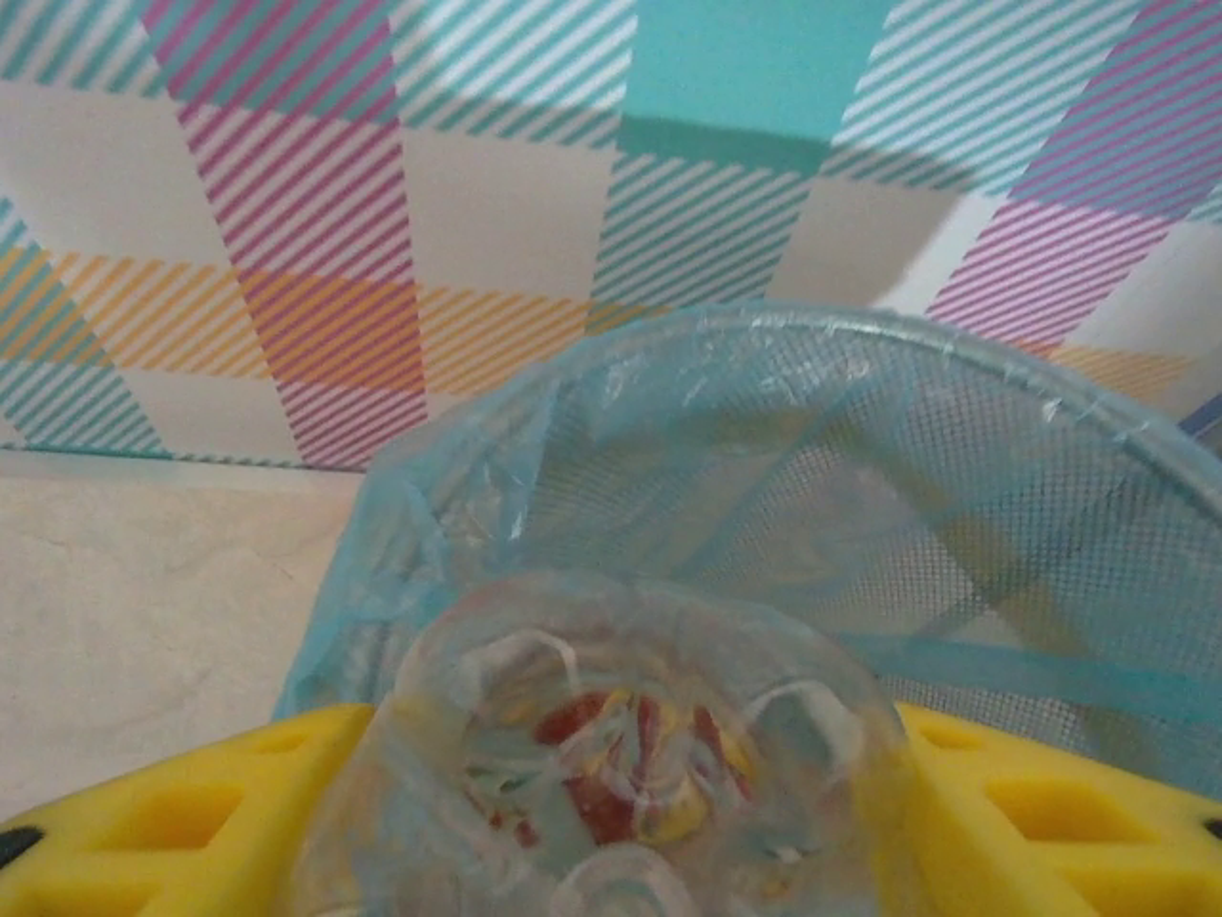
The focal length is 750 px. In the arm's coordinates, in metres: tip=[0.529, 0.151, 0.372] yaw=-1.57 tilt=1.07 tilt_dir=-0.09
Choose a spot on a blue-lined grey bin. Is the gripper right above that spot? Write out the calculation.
Blue-lined grey bin: pixel (993, 478)
Spot straight below the gripper: (614, 744)
Offset right in the picture ≈ 0.146 m
Offset up in the picture ≈ 0.114 m
Picture right, in the arm's axes = (cos(yaw), sin(yaw)) = (cos(-1.57), sin(-1.57)) = (0.001, -1.000)
Picture up, in the arm's axes = (-sin(yaw), cos(yaw)) = (1.000, 0.001)
Move = offset right · picture right + offset up · picture up = 0.146 · (0.001, -1.000) + 0.114 · (1.000, 0.001) = (0.114, -0.146) m
Target = tip + move = (0.529, 0.151) + (0.114, -0.146) = (0.643, 0.005) m
Distance to move = √(0.114² + (-0.146)²) = 0.185 m
Lined up (within 0.02 m)? 0.185 ≥ 0.02, so no
